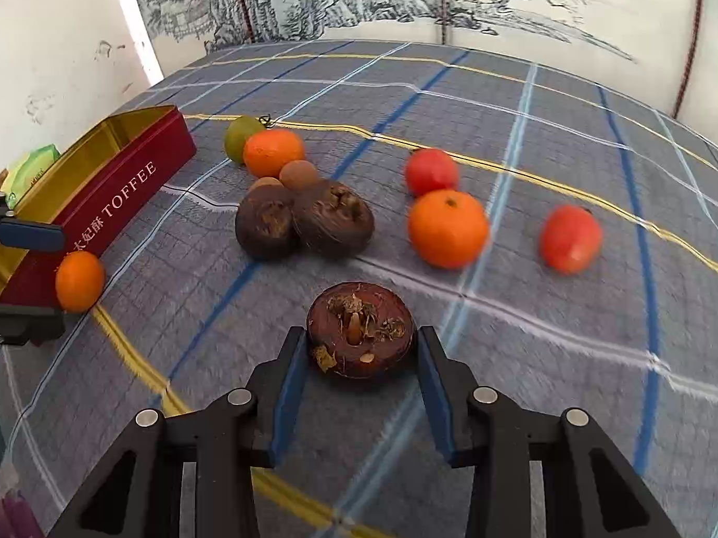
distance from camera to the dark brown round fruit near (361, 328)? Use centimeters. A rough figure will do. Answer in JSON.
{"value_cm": 11}
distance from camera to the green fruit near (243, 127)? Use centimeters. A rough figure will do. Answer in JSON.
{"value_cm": 21}
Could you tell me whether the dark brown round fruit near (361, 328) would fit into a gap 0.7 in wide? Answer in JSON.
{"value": false}
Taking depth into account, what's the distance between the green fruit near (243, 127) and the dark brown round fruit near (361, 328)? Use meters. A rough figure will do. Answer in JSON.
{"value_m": 0.18}
